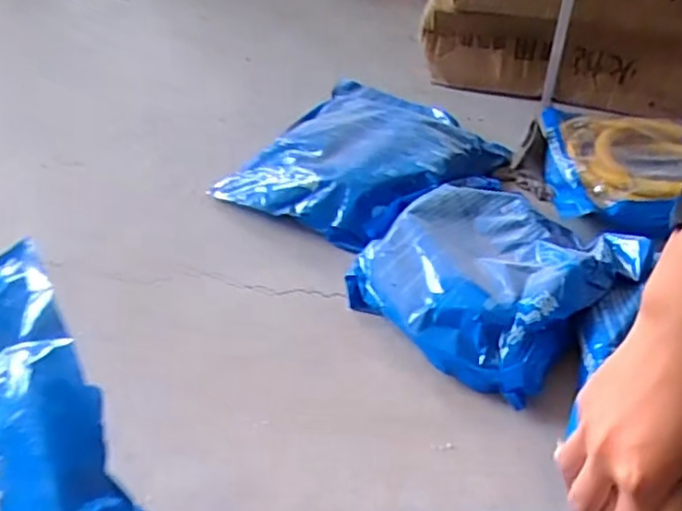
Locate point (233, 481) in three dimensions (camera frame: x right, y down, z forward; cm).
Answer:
(-8.6, 18.1, 52.4)

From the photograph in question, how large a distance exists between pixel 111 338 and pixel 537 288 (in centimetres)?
40.6

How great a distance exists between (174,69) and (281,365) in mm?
807

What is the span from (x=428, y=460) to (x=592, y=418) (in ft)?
0.722

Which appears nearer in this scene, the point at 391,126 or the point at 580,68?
the point at 391,126

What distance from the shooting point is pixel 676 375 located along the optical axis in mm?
305

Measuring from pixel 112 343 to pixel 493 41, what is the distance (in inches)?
26.91

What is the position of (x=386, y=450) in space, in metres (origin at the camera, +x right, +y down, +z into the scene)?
(0.038, 0.164, 0.541)

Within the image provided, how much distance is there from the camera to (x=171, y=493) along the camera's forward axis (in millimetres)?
512

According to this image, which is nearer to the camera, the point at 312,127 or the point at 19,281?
the point at 19,281

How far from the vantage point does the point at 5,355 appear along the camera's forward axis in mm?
300

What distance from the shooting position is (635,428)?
31.4 cm

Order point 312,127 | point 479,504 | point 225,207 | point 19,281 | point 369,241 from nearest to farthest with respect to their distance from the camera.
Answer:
point 19,281
point 479,504
point 369,241
point 225,207
point 312,127

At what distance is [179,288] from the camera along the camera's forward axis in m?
0.678

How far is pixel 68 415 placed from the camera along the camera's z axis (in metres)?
0.281

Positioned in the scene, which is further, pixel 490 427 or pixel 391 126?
pixel 391 126

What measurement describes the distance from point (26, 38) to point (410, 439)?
99.4 centimetres

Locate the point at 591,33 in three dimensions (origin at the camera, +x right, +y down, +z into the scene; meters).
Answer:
(0.349, -0.310, 0.884)

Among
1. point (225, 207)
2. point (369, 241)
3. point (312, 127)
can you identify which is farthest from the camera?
point (312, 127)

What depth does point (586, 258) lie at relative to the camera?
599 mm

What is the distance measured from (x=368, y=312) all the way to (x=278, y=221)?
0.166 m

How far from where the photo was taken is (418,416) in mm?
565

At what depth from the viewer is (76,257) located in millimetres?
723
